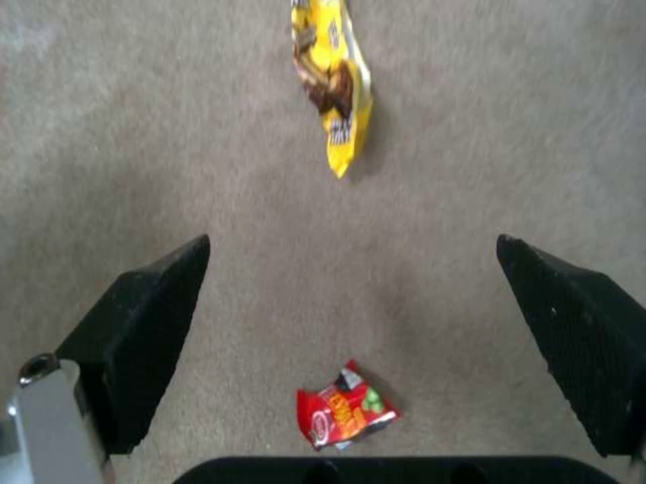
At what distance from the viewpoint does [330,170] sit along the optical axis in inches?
11.69

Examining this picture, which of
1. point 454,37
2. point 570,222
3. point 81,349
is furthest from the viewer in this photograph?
point 454,37

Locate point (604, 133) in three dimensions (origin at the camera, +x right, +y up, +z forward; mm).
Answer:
(231, 67, 267)

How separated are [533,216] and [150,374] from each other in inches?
10.87

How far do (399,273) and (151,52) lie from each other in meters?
0.333

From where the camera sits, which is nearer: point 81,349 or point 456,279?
point 81,349

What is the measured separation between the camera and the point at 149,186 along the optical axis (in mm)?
321

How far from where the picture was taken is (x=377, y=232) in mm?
274

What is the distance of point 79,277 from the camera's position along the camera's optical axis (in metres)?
0.303

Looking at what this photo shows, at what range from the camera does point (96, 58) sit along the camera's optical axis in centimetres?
38.2

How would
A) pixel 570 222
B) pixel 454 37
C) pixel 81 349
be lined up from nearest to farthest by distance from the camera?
pixel 81 349 → pixel 570 222 → pixel 454 37

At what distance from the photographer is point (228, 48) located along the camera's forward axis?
354 mm

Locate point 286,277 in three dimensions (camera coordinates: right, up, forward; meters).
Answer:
(-0.031, -0.023, 0.274)

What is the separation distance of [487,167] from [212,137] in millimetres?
256

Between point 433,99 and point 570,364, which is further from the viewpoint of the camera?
point 433,99

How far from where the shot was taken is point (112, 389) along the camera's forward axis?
0.070 metres

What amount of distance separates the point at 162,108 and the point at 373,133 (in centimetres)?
22.3

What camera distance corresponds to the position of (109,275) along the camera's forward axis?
299 millimetres

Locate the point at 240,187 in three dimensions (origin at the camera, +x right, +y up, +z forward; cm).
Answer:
(-7.7, 3.8, 30.6)

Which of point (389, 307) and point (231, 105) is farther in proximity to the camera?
point (231, 105)

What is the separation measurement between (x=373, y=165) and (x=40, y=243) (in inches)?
12.86

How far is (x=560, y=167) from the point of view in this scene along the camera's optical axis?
0.871 ft

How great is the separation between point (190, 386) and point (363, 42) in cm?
28.7
